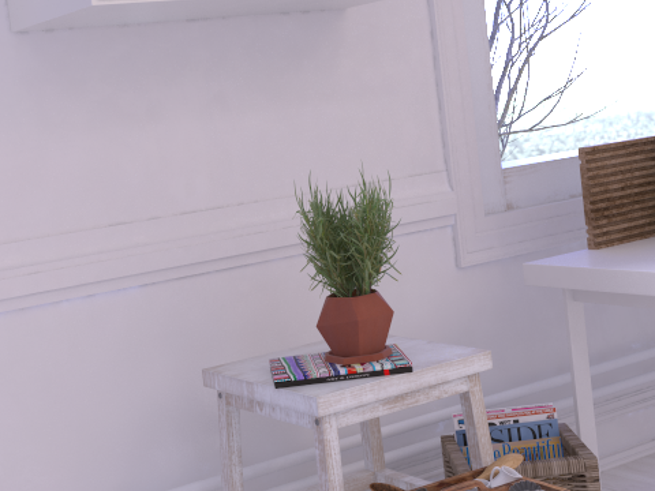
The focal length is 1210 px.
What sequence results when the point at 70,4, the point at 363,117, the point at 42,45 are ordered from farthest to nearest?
the point at 363,117 → the point at 42,45 → the point at 70,4

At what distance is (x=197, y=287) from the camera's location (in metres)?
2.58

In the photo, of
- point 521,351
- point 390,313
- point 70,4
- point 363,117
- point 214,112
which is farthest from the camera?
point 521,351

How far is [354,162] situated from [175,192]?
0.47 metres

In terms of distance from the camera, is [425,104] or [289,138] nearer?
[289,138]

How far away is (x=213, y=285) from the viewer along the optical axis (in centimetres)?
261

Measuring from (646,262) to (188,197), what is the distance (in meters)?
0.96

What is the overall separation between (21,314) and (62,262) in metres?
0.13

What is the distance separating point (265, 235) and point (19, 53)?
0.67m

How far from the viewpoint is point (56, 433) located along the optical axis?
7.89 ft

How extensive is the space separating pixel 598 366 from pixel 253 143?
3.79 feet

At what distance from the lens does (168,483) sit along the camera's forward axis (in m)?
2.56

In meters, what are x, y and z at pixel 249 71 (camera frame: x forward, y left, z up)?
(2.64, 0.17, 0.38)

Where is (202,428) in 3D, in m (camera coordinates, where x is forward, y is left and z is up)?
(2.60, 0.27, -0.39)

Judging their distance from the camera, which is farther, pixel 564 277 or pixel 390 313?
pixel 564 277

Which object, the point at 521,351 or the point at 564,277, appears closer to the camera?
the point at 564,277

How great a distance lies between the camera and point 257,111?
8.71ft

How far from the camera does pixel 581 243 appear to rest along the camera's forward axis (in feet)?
10.7

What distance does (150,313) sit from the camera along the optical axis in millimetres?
2520

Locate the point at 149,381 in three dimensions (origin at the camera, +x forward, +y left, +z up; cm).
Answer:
(252, 37, -28)

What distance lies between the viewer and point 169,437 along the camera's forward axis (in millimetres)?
2556

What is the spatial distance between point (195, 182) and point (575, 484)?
3.24ft

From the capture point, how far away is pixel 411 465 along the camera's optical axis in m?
2.93
